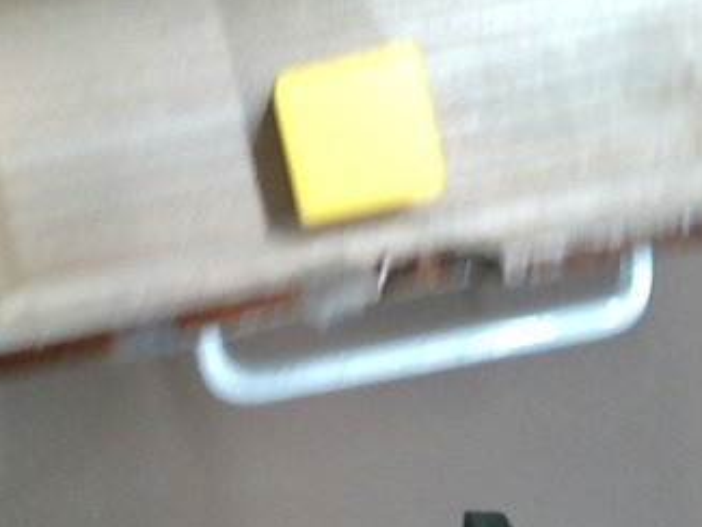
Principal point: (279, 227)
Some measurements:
If the camera's axes are x right, y down, z forward, what are the coordinates of the handle relative to the camera, in millimeters?
Answer: (60, 50, 343)
